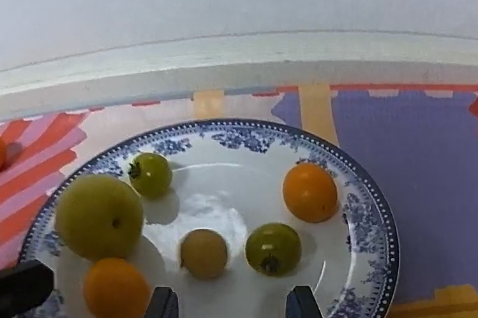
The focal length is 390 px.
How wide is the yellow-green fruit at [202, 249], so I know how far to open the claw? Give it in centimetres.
2.4 centimetres

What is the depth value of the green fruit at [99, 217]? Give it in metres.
0.193 metres

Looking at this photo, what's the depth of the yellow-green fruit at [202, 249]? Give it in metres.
0.194 metres

